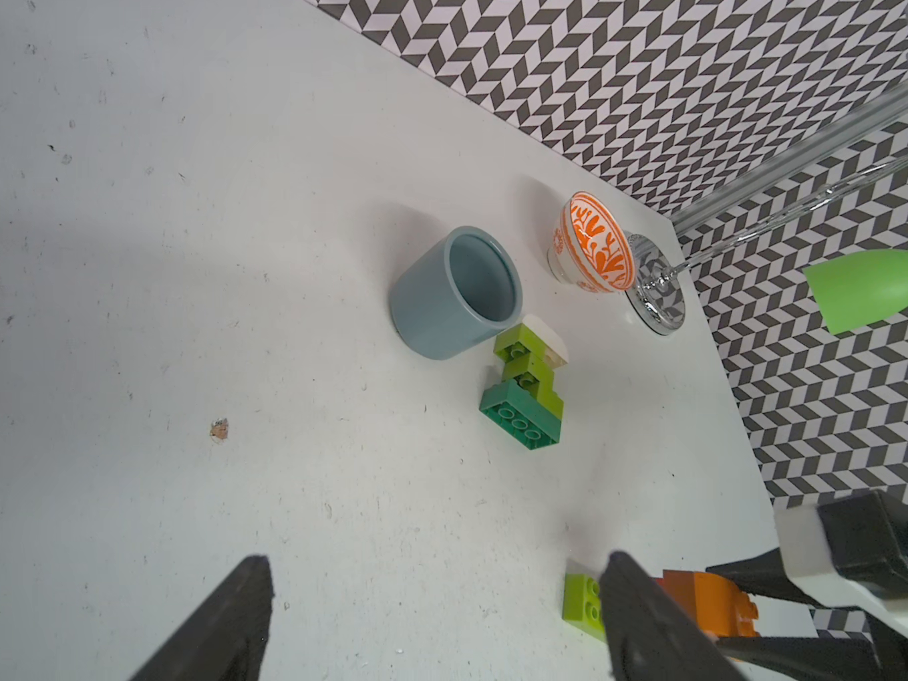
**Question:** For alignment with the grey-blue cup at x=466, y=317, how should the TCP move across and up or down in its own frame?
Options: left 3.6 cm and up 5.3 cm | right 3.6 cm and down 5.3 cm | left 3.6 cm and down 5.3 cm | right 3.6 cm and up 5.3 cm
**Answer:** right 3.6 cm and down 5.3 cm

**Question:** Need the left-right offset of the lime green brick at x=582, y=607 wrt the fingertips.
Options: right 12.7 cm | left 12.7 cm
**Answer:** right 12.7 cm

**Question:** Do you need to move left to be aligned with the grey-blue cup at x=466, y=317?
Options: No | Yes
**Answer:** No

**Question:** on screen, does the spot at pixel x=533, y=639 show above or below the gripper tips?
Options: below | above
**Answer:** below

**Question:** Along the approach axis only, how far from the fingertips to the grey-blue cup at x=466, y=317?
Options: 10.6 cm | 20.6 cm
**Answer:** 20.6 cm

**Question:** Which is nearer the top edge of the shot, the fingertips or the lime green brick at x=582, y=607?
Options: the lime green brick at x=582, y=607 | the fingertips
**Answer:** the fingertips

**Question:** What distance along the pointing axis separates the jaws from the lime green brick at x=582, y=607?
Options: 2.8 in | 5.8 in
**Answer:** 5.8 in

